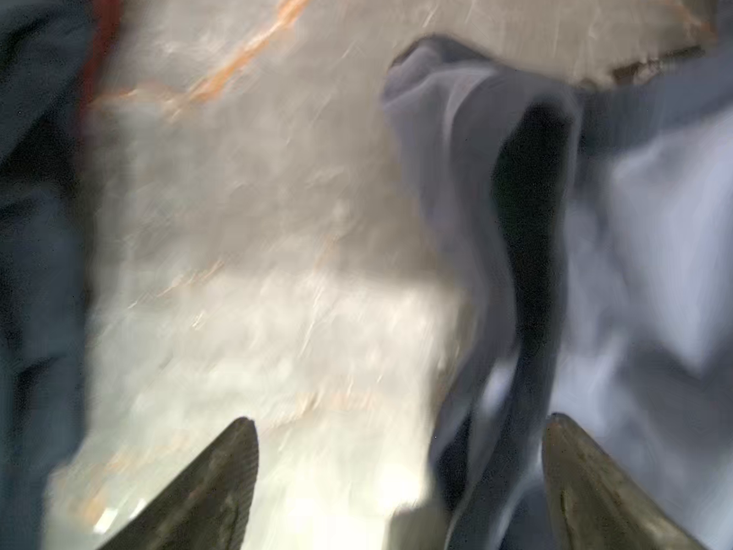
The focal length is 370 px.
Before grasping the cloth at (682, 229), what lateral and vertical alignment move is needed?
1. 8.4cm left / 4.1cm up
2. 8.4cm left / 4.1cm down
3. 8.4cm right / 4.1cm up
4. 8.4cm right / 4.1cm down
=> 3.
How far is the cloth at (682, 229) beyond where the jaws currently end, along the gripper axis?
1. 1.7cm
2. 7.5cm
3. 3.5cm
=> 3.
